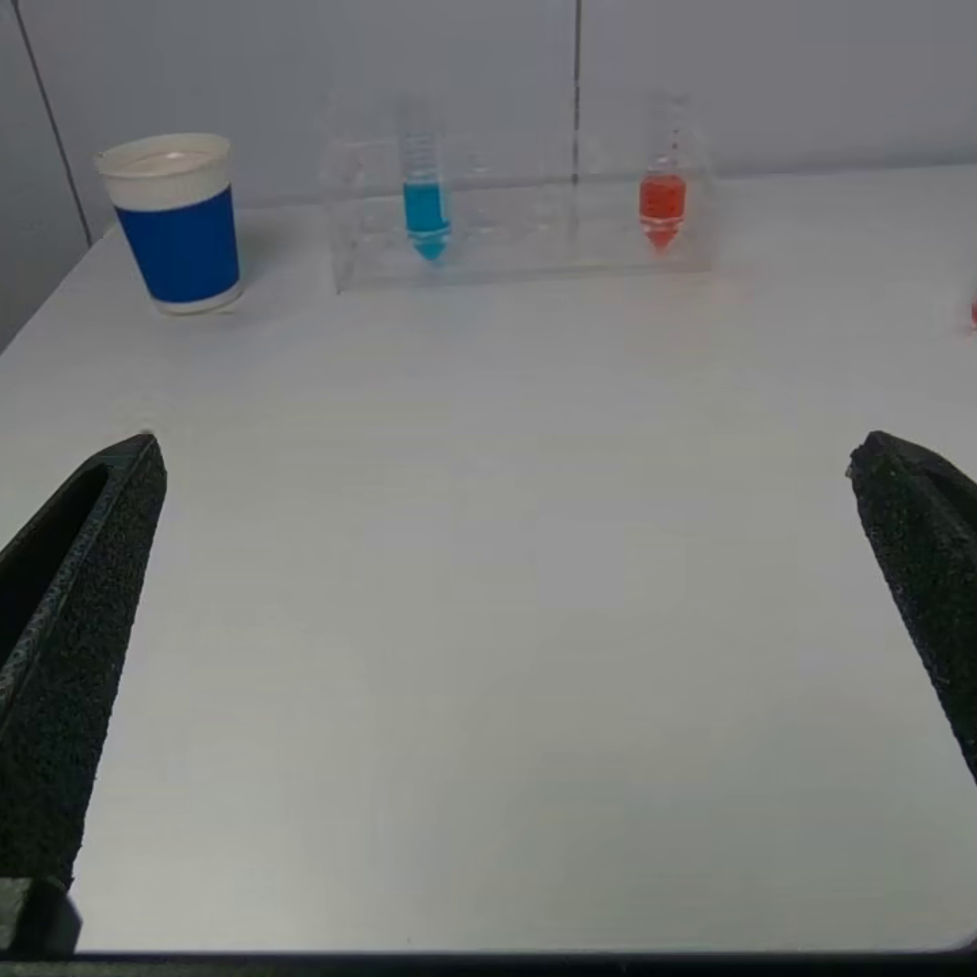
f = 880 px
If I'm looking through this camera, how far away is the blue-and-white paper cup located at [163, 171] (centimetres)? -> ~49.8 centimetres
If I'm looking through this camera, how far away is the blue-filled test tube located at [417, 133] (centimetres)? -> ~68.7 centimetres
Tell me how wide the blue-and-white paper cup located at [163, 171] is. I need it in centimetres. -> ~6.3 centimetres
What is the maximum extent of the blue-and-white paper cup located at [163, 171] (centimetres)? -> ~11.5 centimetres
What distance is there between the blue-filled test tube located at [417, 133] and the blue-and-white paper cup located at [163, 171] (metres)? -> ~0.254 metres
